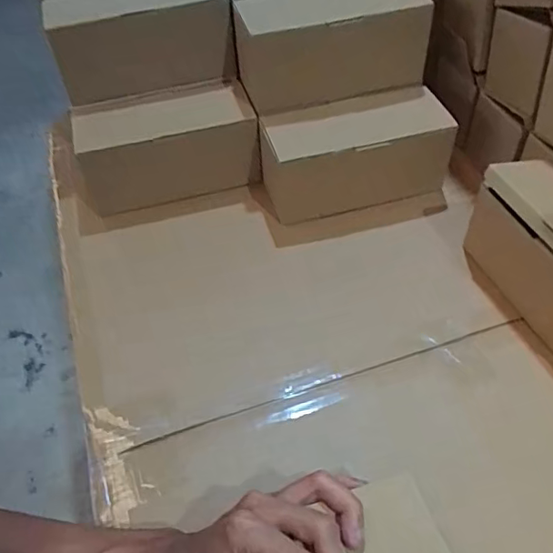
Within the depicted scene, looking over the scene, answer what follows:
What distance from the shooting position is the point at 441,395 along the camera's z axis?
1.741 feet

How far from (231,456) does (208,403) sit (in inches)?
2.45

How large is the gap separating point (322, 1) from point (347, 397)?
499mm

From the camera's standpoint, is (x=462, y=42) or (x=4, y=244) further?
(x=4, y=244)

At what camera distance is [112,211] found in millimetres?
719

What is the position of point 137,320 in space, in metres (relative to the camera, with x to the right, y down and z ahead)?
(-0.148, 0.047, 0.593)

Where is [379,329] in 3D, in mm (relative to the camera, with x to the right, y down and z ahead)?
(107, 55, 575)

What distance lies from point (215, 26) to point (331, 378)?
1.541ft

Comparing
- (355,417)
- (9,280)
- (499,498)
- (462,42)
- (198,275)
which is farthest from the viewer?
(9,280)

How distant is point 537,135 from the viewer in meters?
0.630

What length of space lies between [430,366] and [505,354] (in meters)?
0.074

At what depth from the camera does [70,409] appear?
4.707ft

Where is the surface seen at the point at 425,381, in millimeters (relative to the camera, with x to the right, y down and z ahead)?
(144, 102, 541)

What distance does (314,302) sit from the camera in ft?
1.954

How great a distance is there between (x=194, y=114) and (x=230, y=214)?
127 millimetres

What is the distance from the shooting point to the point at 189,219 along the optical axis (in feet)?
2.283

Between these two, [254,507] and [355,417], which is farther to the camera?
[355,417]

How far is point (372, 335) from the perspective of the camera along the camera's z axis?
1.877 feet

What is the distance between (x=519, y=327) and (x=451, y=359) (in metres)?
0.083

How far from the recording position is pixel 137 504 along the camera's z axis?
0.472 metres

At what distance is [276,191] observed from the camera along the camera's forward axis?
0.660 meters

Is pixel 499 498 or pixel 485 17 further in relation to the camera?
pixel 485 17

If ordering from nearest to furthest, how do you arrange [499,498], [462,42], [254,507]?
1. [254,507]
2. [499,498]
3. [462,42]
